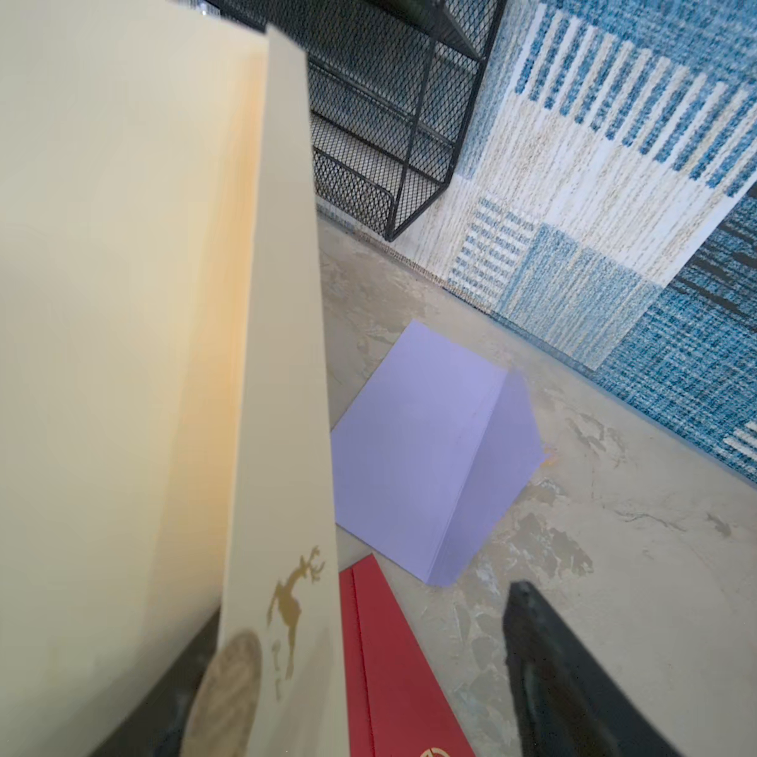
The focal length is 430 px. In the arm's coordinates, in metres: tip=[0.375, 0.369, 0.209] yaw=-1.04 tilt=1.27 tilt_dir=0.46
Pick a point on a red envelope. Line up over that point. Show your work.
Red envelope: at (400, 716)
Where the gripper would land: (297, 746)
Error right in the image ≈ 0.056 m
Error up in the image ≈ 0.014 m
Image right, in the arm's axes = (cos(yaw), sin(yaw)) = (cos(-1.04), sin(-1.04)) = (0.506, -0.862)
Image up, in the arm's axes = (-sin(yaw), cos(yaw)) = (0.862, 0.506)
Move = error right * image right + error up * image up = 0.056 * (0.506, -0.862) + 0.014 * (0.862, 0.506) = (0.040, -0.041) m
New position = tip + move = (0.375, 0.369) + (0.040, -0.041) = (0.415, 0.328) m
Length of the move = sqrt(0.040^2 + (-0.041)^2) = 0.057 m
Lined up before the move (within 0.02 m)? 0.057 >= 0.02, so no
